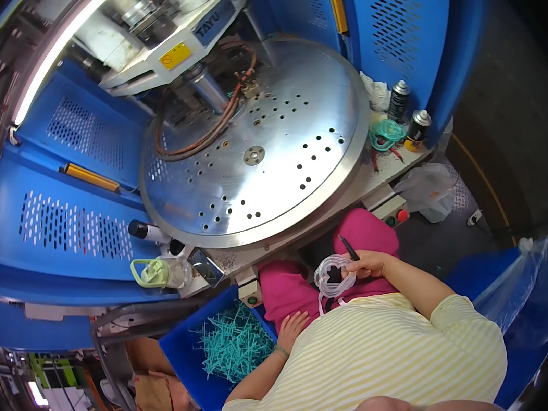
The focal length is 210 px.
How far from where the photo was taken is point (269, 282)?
687mm

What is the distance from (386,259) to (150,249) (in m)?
0.886

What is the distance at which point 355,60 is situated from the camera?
2.190 feet

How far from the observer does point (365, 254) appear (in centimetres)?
49.3

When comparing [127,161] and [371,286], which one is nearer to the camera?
[371,286]

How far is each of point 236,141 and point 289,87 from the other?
296 millimetres

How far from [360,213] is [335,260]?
201 mm

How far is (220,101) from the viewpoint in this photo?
0.703 m

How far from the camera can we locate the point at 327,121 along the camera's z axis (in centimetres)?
62.2

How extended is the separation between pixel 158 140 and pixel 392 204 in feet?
3.409

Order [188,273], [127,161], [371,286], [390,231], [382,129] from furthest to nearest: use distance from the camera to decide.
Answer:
1. [127,161]
2. [188,273]
3. [382,129]
4. [390,231]
5. [371,286]

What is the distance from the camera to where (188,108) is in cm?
82.7

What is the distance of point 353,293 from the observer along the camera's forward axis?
19.33 inches

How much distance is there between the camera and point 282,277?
0.687 m

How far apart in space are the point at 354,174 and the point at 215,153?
0.489 m

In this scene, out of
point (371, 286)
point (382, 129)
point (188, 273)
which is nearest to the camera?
point (371, 286)

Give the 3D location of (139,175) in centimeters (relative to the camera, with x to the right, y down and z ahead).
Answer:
(-65.6, -15.5, 87.4)

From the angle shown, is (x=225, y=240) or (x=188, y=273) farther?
(x=188, y=273)

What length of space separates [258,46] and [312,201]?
908mm

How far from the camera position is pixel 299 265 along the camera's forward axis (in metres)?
0.887

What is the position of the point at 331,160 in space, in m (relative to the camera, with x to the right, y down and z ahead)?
(0.169, -0.130, 0.588)

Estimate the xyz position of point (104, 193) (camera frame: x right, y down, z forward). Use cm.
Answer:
(-69.8, -5.7, 65.8)
